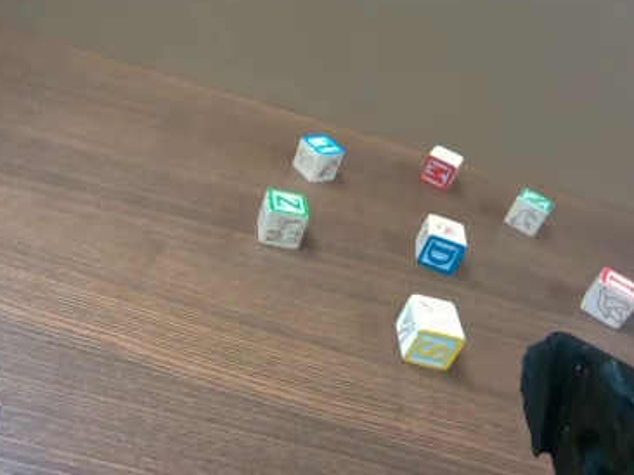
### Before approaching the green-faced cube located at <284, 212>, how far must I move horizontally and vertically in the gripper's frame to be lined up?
The gripper should go 1.1 centimeters right and 13.3 centimeters down.

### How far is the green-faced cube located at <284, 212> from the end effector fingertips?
It's 30.3 centimeters.

